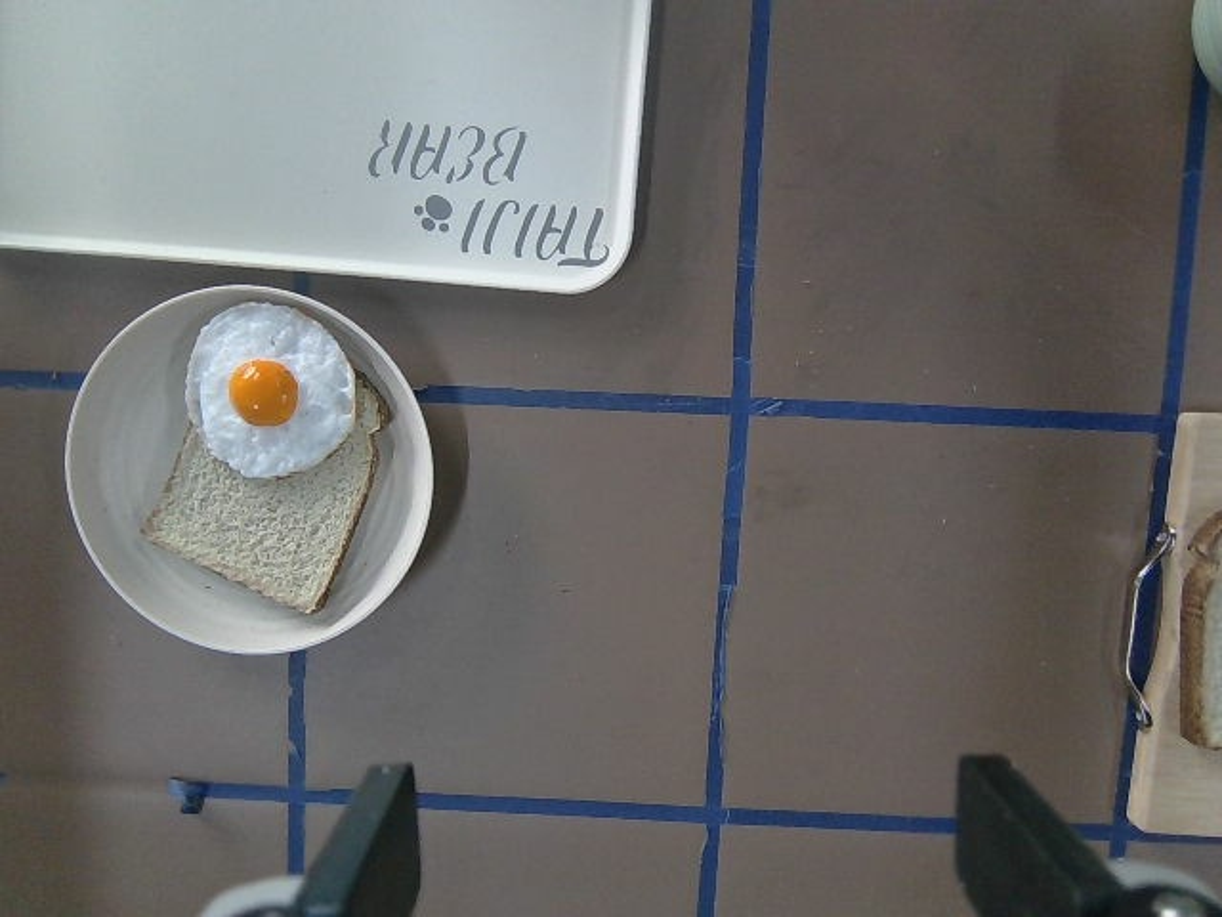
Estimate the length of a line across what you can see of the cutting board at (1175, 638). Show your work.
Real size: about 21.8 cm
Endpoints: (1175, 451), (1175, 831)
Size in pixels = 831 - 451 = 380 px
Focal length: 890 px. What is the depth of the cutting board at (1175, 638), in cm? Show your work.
Depth = focal length * real size / size in pixels = 890 * 21.8 / 380 = 51.1 cm
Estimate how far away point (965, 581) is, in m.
0.501
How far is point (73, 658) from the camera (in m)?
0.516
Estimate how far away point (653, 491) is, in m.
0.499
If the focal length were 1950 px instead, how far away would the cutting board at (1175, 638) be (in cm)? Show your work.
Depth = focal length * real size / size in pixels = 1950 * 21.8 / 380 = 111.9 cm
